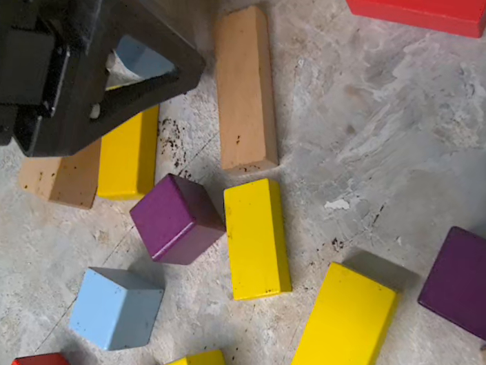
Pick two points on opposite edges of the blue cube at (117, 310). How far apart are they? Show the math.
Physical size ≈ 3.9 cm
Edges: (76, 298), (154, 322)
Apparent size = √((154 − 76)² + (322 − 298)²) = 82 px
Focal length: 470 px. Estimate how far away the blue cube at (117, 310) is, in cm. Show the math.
Depth = focal length × physical size / apparent size = 470 × 3.9 / 82 = 22.4 cm
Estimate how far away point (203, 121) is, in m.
0.248
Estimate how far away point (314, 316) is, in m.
0.194
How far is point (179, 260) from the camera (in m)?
0.231
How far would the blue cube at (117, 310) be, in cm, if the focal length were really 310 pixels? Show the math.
Depth = focal length × physical size / apparent size = 310 × 3.9 / 82 = 14.7 cm
